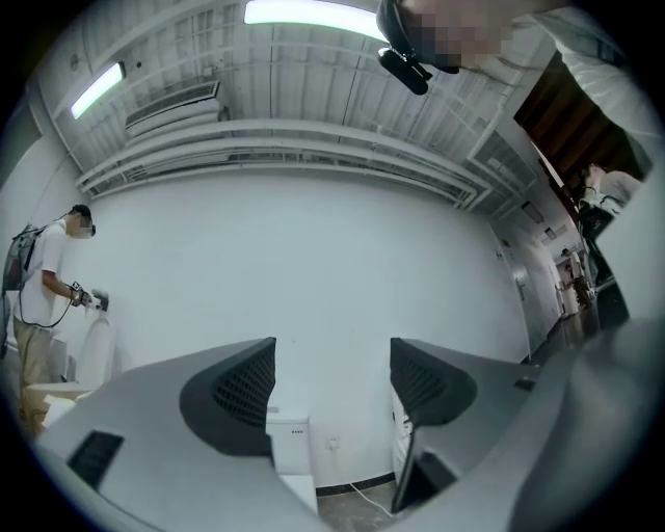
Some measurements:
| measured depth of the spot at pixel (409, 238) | 132.7cm |
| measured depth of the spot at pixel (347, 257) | 111.1cm |
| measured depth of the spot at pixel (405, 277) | 112.8cm |
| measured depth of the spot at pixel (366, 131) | 109.1cm |
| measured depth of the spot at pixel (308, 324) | 86.1cm |
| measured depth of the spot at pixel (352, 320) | 91.8cm |
